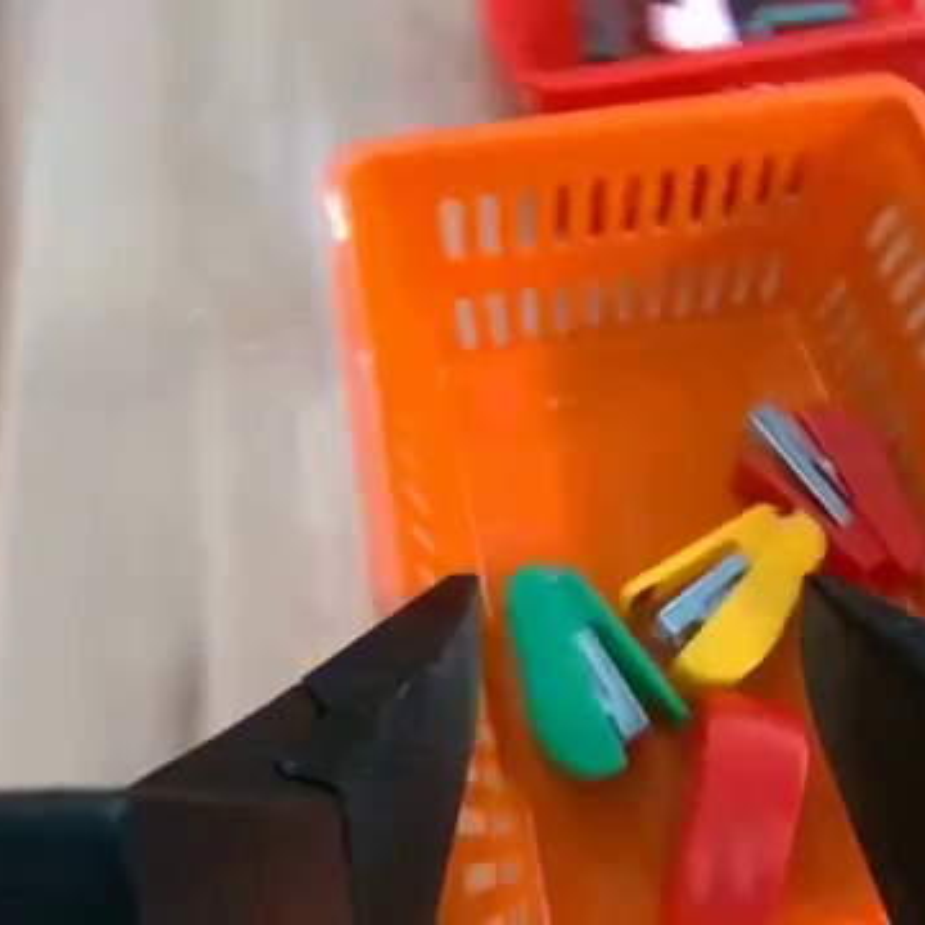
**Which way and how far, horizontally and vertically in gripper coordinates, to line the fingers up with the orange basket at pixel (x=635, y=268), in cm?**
Right by 0.3 centimeters and up by 3.1 centimeters

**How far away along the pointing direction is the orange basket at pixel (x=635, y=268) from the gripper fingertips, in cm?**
Approximately 9.0 centimeters

